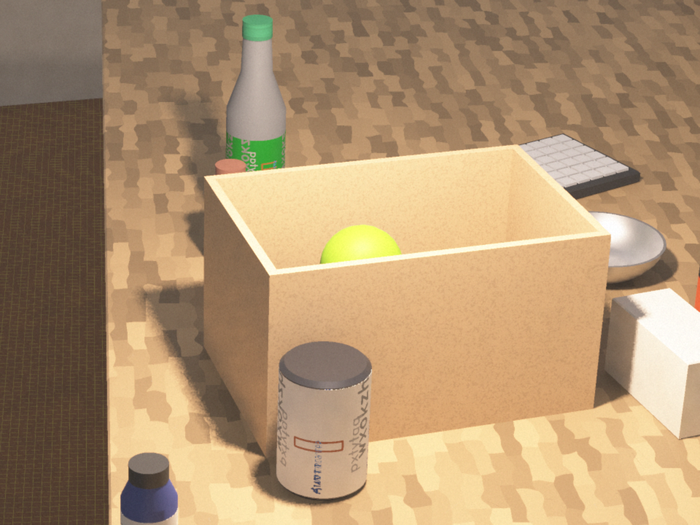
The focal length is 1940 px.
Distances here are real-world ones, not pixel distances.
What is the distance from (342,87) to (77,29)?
226.8 cm

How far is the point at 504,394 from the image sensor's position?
65.73 inches

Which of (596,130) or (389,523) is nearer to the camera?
(389,523)

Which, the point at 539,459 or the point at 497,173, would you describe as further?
the point at 497,173

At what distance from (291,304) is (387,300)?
3.26 inches

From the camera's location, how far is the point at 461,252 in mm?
1592

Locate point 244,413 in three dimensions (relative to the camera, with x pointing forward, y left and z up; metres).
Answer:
(1.669, 0.090, -0.129)

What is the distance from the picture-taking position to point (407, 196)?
1.778 m

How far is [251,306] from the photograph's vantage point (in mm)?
1605

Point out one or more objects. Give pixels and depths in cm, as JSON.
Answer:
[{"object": "block", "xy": [658, 356], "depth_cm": 167.8}, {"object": "can", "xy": [323, 420], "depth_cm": 152.4}]

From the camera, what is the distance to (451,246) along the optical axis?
1.817m

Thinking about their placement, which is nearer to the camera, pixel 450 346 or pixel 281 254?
pixel 450 346

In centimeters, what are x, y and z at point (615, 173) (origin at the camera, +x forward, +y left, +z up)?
(214.3, -29.2, 9.8)

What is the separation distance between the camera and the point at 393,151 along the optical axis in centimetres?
221.3

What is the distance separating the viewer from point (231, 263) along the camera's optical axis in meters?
1.654

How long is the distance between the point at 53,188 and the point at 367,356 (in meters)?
2.641

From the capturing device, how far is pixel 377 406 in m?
1.632

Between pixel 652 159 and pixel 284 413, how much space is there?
82.2cm
